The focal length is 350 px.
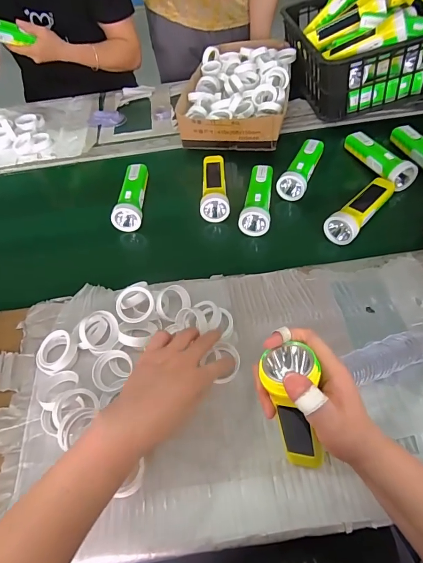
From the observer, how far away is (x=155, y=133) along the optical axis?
2.588 feet

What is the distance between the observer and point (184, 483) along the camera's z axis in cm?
38.7

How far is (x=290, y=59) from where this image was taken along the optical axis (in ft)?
2.493

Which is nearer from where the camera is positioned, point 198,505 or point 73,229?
point 198,505

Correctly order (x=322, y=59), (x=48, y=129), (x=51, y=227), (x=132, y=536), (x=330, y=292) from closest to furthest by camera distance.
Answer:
1. (x=132, y=536)
2. (x=330, y=292)
3. (x=322, y=59)
4. (x=48, y=129)
5. (x=51, y=227)

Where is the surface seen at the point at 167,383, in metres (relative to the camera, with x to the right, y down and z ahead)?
(-0.045, 0.105, 0.361)

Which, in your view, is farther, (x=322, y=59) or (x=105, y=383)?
(x=322, y=59)

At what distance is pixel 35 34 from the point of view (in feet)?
2.285

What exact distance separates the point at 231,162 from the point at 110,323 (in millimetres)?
442

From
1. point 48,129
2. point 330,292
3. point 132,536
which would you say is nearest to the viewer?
point 132,536

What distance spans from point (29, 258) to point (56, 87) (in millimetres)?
472

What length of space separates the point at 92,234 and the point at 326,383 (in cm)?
84.0

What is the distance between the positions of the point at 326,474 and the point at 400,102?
70.8cm

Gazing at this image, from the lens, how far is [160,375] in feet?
1.186

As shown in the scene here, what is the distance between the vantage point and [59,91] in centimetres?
94.3

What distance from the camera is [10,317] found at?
1.749ft

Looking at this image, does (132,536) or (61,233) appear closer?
(132,536)

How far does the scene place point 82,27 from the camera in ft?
2.558

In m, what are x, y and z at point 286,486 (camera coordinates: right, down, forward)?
(0.081, 0.221, 0.379)

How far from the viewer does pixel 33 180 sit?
2.811 ft

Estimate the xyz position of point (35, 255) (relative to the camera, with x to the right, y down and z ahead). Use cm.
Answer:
(-42.5, -6.2, 85.2)

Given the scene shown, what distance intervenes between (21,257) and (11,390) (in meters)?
0.452
